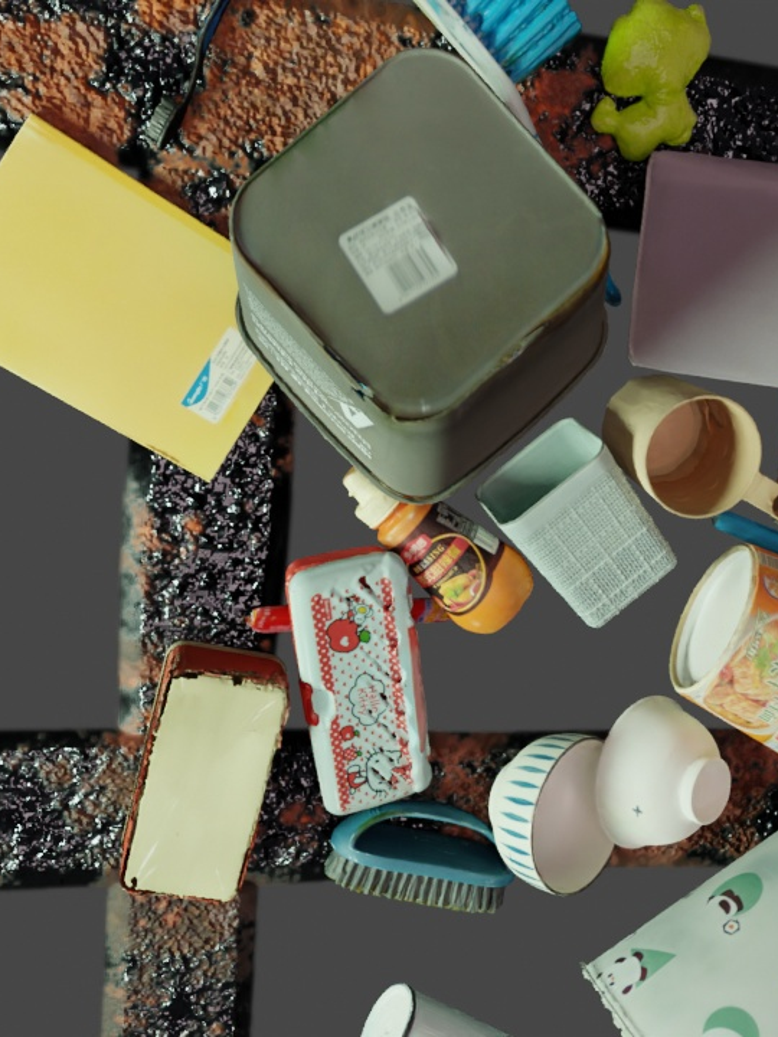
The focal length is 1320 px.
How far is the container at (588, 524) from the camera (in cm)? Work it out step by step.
Opposite edges: (523, 447), (643, 594)
True size: about 13.3 cm
Apparent size = sqrt((643 - 523)^2 + (594 - 447)^2) = 190 px
Depth = focal length * true size / apparent size = 1320 * 13.3 / 190 = 92.4 cm
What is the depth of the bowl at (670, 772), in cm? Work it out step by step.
Opposite edges: (663, 695), (663, 846)
True size: about 11.3 cm
Apparent size = 846 - 695 = 151 px
Depth = focal length * true size / apparent size = 1320 * 11.3 / 151 = 98.8 cm
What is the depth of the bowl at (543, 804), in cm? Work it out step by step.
Opposite edges: (554, 733), (555, 895)
True size: about 12.0 cm
Apparent size = sqrt((555 - 554)^2 + (895 - 733)^2) = 162 px
Depth = focal length * true size / apparent size = 1320 * 12.0 / 162 = 97.8 cm
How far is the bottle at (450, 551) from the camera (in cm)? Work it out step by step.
Opposite edges: (342, 479), (530, 595)
True size: about 15.2 cm
Apparent size = sqrt((530 - 342)^2 + (595 - 479)^2) = 221 px
Depth = focal length * true size / apparent size = 1320 * 15.2 / 221 = 90.8 cm
